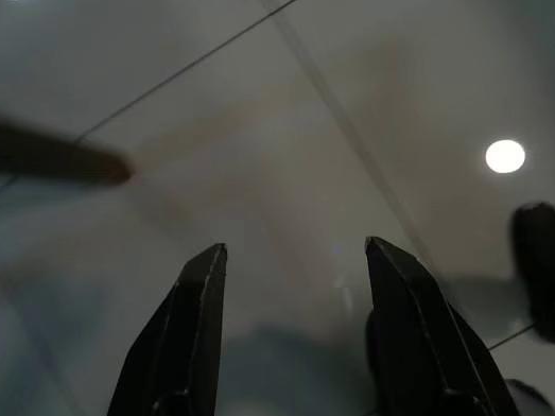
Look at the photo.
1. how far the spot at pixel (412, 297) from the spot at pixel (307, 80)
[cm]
61.3 cm
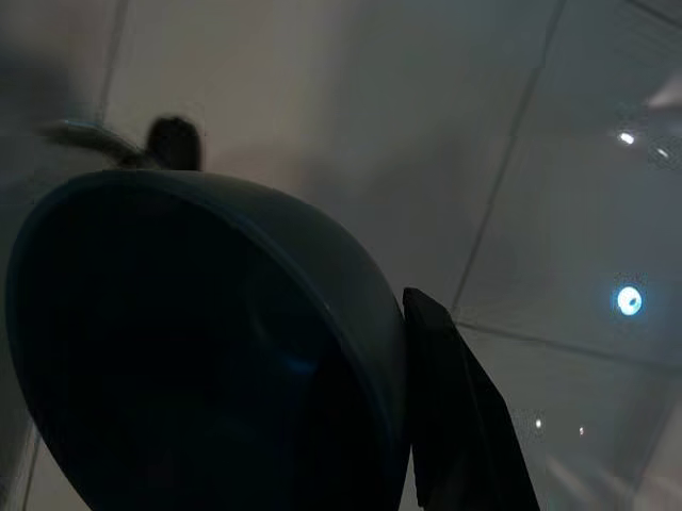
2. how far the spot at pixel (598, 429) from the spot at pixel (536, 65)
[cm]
67.7 cm
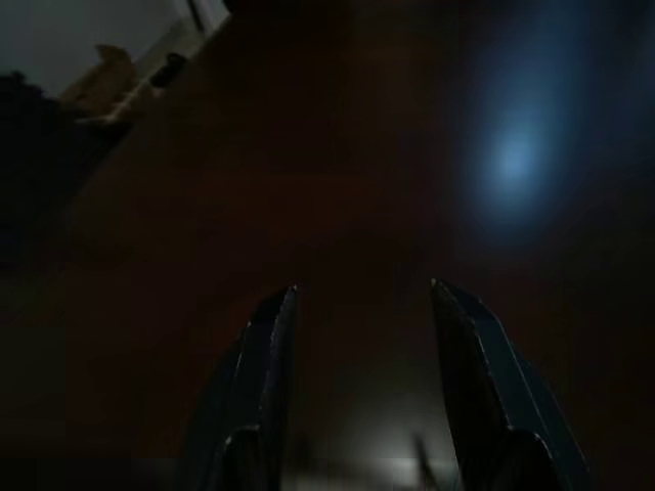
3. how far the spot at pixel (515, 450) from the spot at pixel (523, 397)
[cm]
0.9 cm
